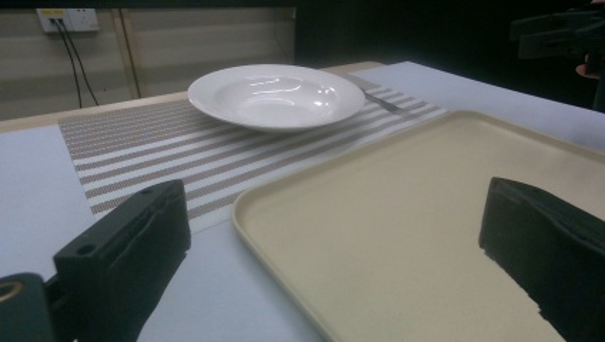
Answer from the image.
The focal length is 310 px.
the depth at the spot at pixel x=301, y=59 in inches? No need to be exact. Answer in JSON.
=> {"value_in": 63}
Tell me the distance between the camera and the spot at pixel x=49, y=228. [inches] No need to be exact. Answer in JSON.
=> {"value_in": 9}
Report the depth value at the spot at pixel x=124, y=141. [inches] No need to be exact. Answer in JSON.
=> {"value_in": 13}
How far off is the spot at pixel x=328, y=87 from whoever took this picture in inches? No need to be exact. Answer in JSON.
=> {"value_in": 17}
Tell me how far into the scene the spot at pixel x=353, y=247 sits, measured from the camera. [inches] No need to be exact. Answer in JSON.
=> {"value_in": 9}
